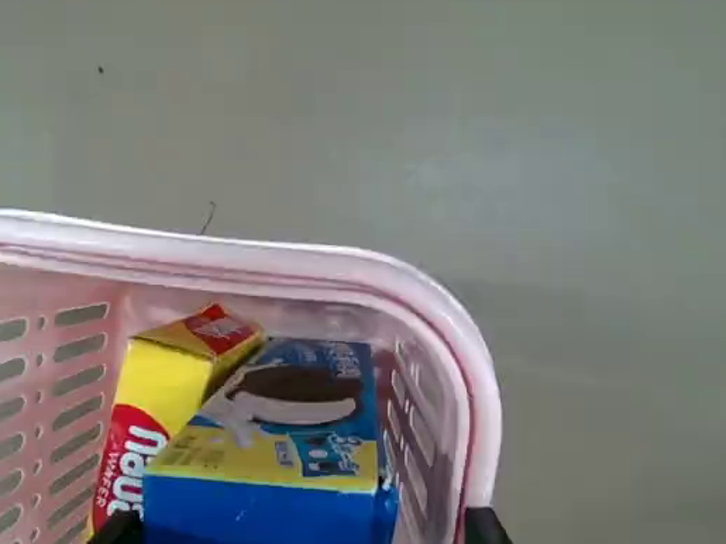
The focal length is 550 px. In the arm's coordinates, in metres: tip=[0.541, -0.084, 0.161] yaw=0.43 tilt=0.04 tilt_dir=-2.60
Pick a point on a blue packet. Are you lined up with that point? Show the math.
Blue packet: pixel (265, 543)
Going straight down, the gripper lands at: (308, 512)
Gap right in the picture ≈ -0.009 m
Gap up in the picture ≈ 0.001 m
Picture right, in the arm's axes = (cos(yaw), sin(yaw)) = (cos(0.43), sin(0.43)) = (0.909, 0.417)
Picture up, in the arm's axes = (-sin(yaw), cos(yaw)) = (-0.417, 0.909)
Move = gap right * picture right + gap up * picture up = -0.009 * (0.909, 0.417) + 0.001 * (-0.417, 0.909) = (-0.009, -0.003) m
Goal = tip + move = (0.541, -0.084) + (-0.009, -0.003) = (0.532, -0.087) m
Distance to move = sqrt((-0.009)^2 + (-0.003)^2) = 0.009 m
Lined up (within 0.02 m)? 0.009 < 0.02, so yes
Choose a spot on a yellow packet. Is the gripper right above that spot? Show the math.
Yellow packet: pixel (154, 417)
Going straight down, the gripper lands at: (308, 512)
Gap right in the picture ≈ -0.069 m
Gap up in the picture ≈ 0.008 m
Picture right, in the arm's axes = (cos(yaw), sin(yaw)) = (cos(0.43), sin(0.43)) = (0.909, 0.417)
Picture up, in the arm's axes = (-sin(yaw), cos(yaw)) = (-0.417, 0.909)
Move = gap right * picture right + gap up * picture up = -0.069 * (0.909, 0.417) + 0.008 * (-0.417, 0.909) = (-0.066, -0.022) m
Goal = tip + move = (0.541, -0.084) + (-0.066, -0.022) = (0.475, -0.106) m
Distance to move = sqrt((-0.066)^2 + (-0.022)^2) = 0.070 m
Lined up (within 0.02 m)? 0.070 >= 0.02, so no
